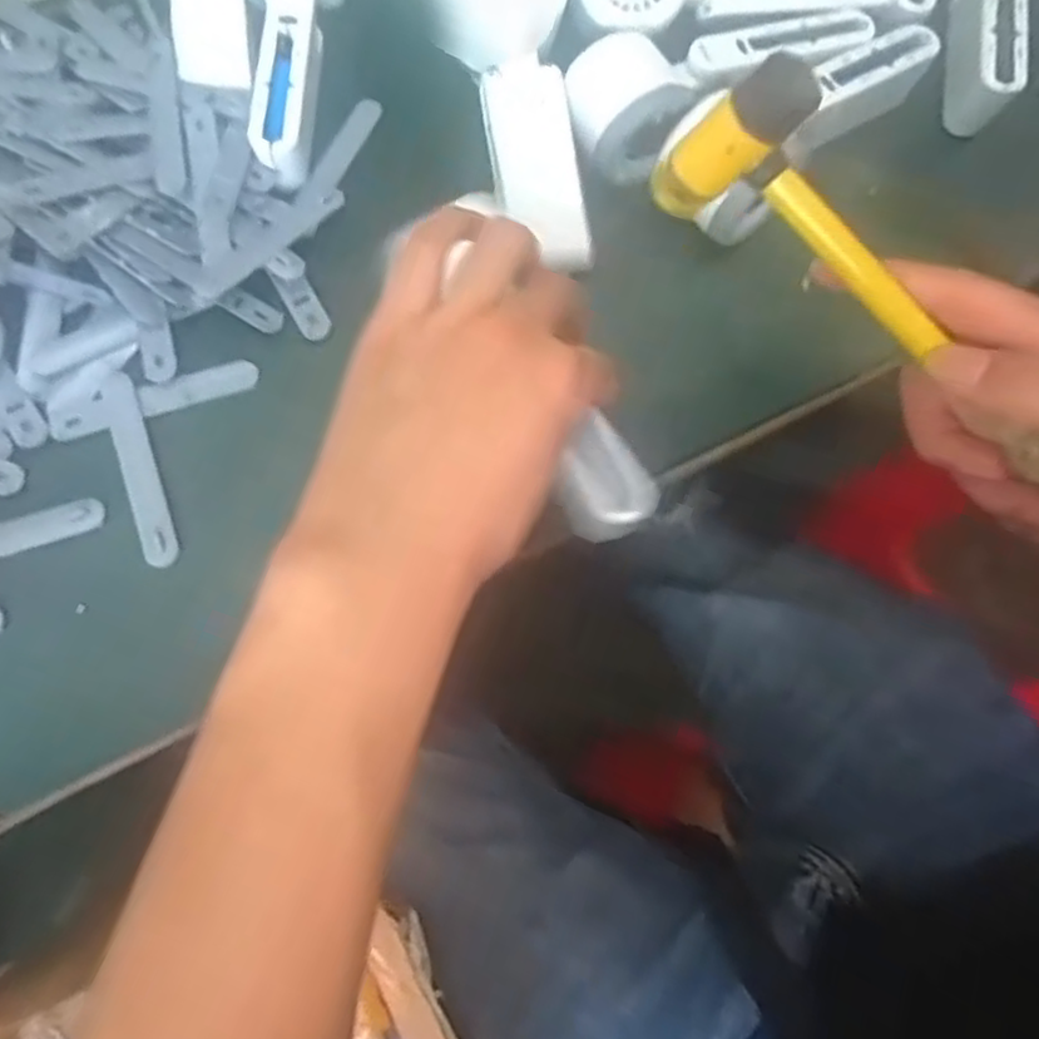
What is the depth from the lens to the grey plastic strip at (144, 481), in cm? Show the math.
Edge pixels: (112, 375), (166, 567)
Physical size across the view ≈ 9.1 cm
Apparent size = √((166 − 112)² + (567 − 375)²) = 199 px
Focal length ≈ 820 px
Depth = focal length × physical size ÷ apparent size = 820 × 9.1 ÷ 199 = 37.5 cm
